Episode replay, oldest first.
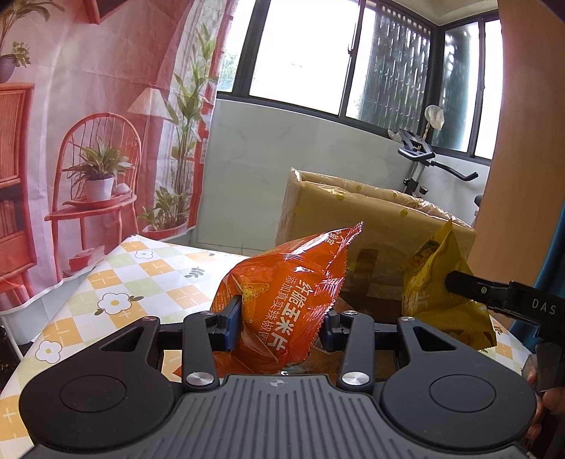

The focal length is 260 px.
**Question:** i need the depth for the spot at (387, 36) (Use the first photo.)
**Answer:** 1.49 metres

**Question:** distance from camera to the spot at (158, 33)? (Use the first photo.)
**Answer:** 0.73 metres

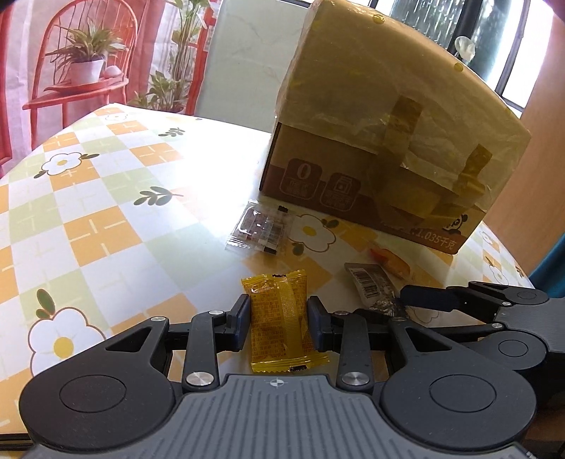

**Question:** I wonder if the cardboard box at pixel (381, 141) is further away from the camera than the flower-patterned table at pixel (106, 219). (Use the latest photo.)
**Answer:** yes

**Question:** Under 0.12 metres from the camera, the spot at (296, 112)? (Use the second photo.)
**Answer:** no

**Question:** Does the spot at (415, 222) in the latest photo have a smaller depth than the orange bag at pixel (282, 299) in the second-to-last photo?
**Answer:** no

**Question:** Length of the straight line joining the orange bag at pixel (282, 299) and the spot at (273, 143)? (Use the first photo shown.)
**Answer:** 1.57 metres

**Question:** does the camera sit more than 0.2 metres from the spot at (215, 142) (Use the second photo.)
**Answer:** yes

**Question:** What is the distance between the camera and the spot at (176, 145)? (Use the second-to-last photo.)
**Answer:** 1.13 metres

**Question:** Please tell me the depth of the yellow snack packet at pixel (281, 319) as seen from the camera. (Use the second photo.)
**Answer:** 0.13 metres

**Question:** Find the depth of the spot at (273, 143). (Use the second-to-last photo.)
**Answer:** 1.56 metres

